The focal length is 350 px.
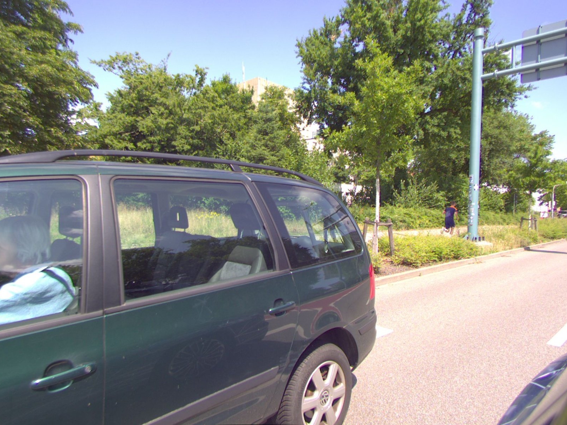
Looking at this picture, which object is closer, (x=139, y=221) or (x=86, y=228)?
(x=139, y=221)

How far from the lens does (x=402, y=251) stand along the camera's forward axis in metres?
8.93

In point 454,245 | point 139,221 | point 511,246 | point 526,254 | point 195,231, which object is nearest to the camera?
point 139,221

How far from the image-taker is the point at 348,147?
907cm

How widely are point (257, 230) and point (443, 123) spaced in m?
23.9

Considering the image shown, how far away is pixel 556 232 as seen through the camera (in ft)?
62.2

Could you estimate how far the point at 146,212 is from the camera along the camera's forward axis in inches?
66.6

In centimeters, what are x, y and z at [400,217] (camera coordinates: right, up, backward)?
(674, -31, -2103)

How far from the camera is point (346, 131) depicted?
29.2 ft

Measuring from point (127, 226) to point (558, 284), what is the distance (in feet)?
29.0

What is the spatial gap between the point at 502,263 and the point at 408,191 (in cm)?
1594

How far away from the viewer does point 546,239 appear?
17.7m

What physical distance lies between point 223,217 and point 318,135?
763 cm

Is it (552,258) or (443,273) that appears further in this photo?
(552,258)

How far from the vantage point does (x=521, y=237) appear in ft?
47.8

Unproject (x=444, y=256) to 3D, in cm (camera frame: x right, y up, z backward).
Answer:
(459, -121, -1044)

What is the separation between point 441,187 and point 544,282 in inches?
827

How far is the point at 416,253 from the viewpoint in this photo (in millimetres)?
9096

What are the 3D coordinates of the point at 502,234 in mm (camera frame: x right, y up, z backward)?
(8563, -848, -14496)

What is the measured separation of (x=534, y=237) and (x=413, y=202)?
8.08 m

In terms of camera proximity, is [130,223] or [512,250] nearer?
[130,223]

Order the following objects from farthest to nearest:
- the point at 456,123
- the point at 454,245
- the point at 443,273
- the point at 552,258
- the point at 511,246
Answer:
the point at 456,123
the point at 511,246
the point at 552,258
the point at 454,245
the point at 443,273

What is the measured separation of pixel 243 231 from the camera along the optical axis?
3740 mm
